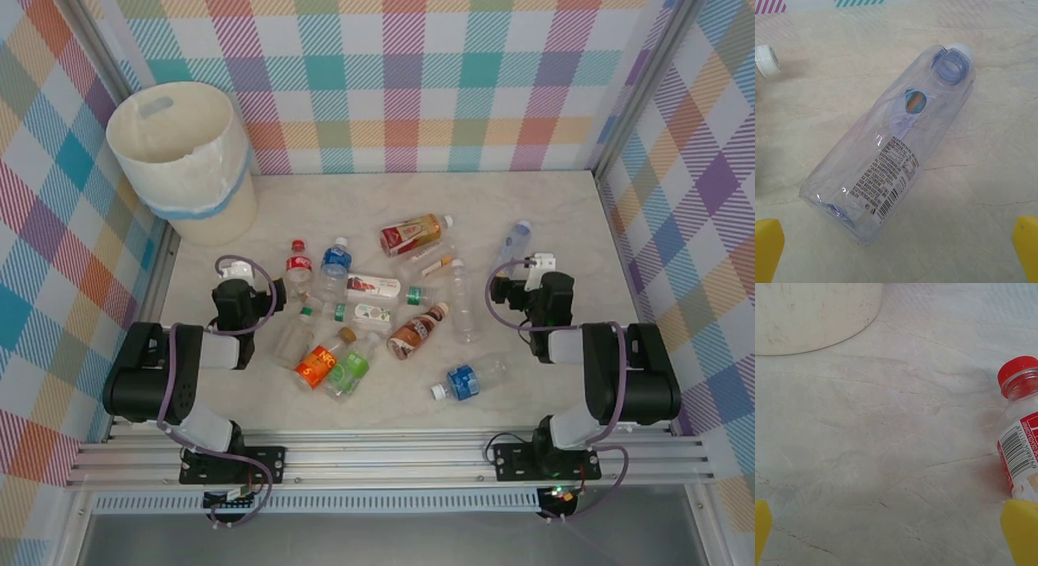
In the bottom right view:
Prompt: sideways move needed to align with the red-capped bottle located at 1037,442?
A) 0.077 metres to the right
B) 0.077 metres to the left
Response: A

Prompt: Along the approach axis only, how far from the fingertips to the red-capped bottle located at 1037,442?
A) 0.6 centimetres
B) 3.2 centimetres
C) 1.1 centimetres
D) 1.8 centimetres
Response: B

